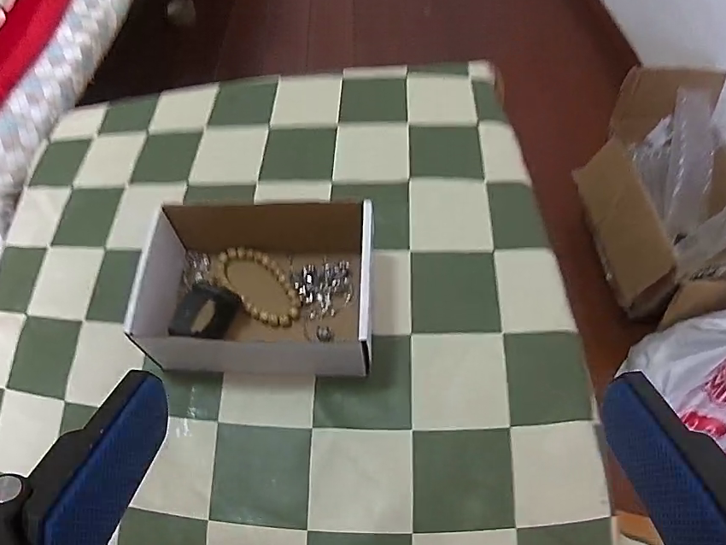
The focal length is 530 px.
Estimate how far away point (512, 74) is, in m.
1.288
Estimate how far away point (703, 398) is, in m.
0.654
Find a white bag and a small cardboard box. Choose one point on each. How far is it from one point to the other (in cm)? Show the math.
White bag: at (717, 367), depth ~ 64.9 cm
Small cardboard box: at (290, 232), depth ~ 44.6 cm
Offset in the image plane ~ 61.0 cm
Depth offset = 64.9 - 44.6 = 20.3 cm
Total distance = sqrt(offset in the image plane**2 + depth offset**2) = sqrt(61.0**2 + 20.3**2) = 64.3 cm
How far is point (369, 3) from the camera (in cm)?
148.6
